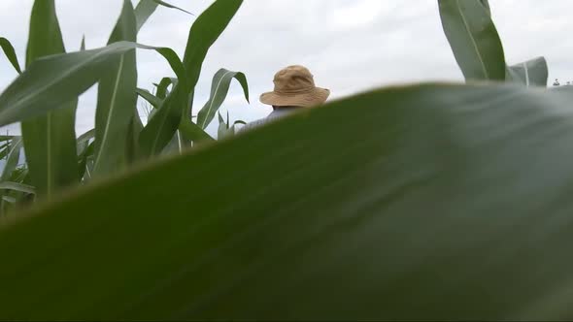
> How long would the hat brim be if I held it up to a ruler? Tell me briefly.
Somewhere around 1.0 feet.
